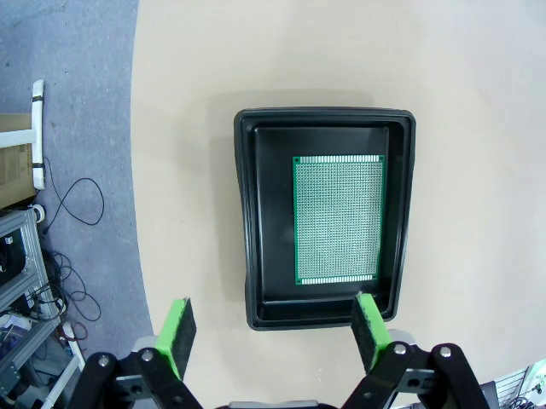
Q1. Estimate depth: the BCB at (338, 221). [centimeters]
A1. The z-distance from the camera to the BCB at (338, 221) is 26.4 centimeters.

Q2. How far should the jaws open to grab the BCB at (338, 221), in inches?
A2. The estimated width of the BCB at (338, 221) is 3.1 inches.

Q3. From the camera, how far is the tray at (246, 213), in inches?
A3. Measured from the camera, the tray at (246, 213) is 9.1 inches away.

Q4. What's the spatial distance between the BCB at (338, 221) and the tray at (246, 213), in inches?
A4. The BCB at (338, 221) and the tray at (246, 213) sit about 3.3 inches from each other.

